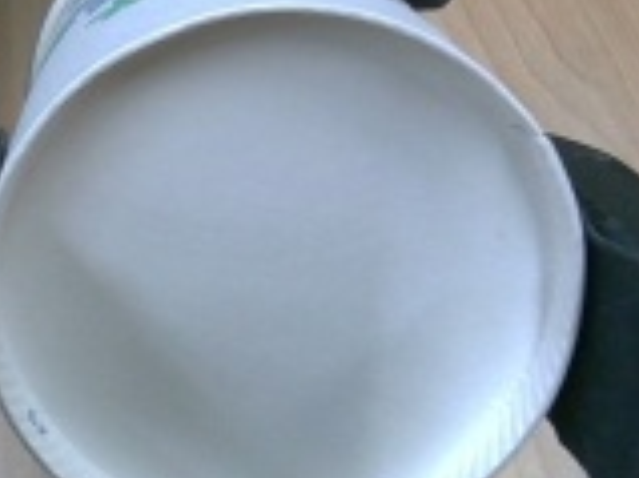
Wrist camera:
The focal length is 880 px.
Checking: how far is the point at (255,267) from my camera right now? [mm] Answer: 77
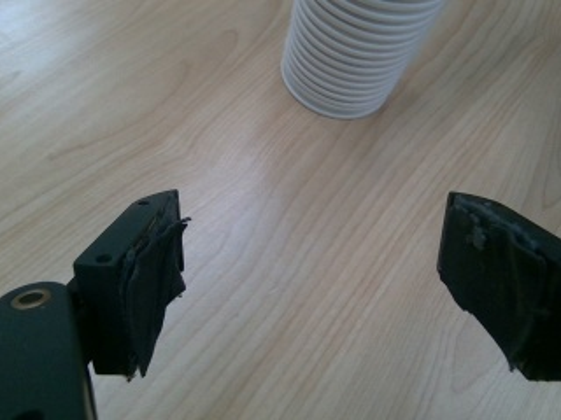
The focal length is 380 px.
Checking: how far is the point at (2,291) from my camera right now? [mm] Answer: 162
